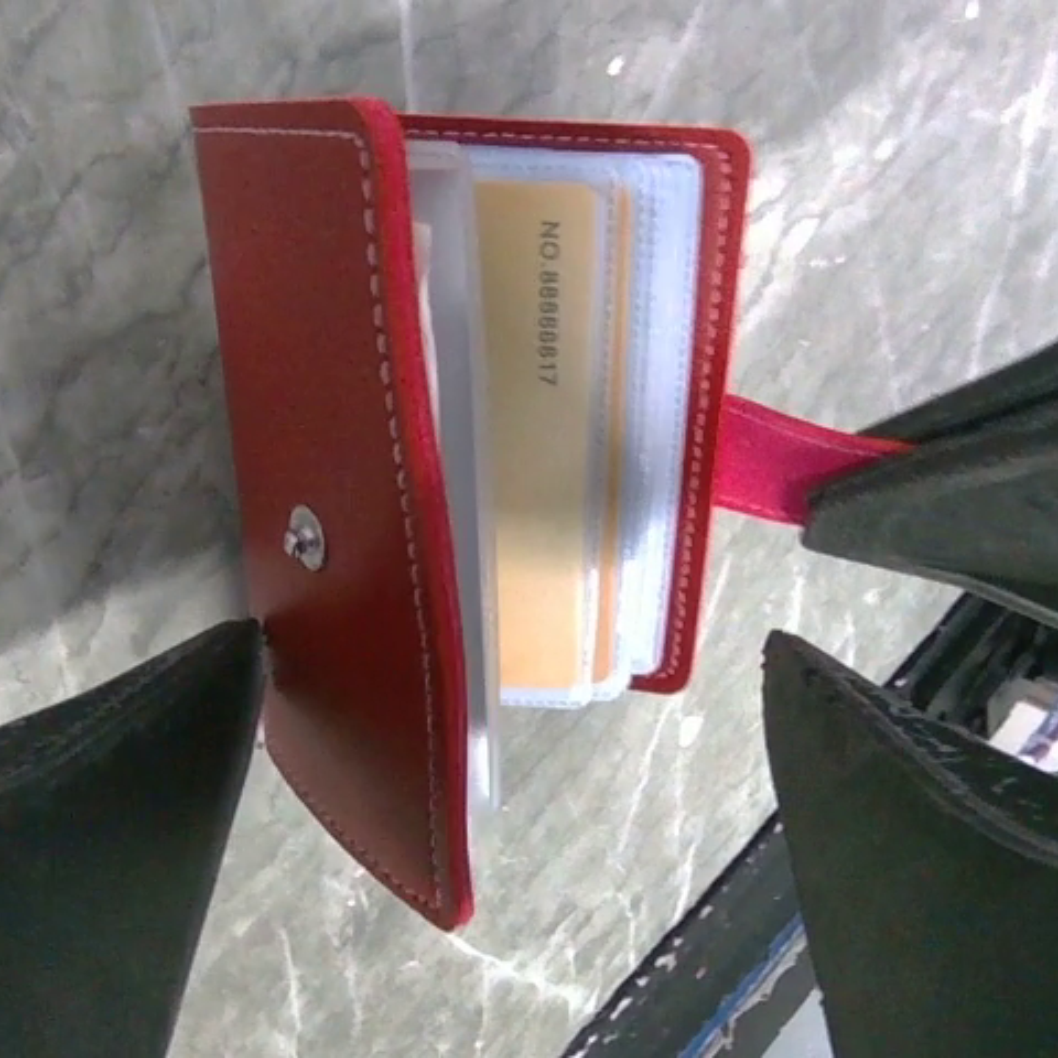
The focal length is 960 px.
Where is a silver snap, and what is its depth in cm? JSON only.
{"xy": [307, 530], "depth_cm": 12.9}
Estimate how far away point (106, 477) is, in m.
0.153
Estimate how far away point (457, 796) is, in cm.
11.9
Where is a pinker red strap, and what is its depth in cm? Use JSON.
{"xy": [787, 452], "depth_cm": 15.9}
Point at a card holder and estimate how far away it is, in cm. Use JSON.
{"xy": [347, 243], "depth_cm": 10.3}
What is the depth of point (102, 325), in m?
0.145
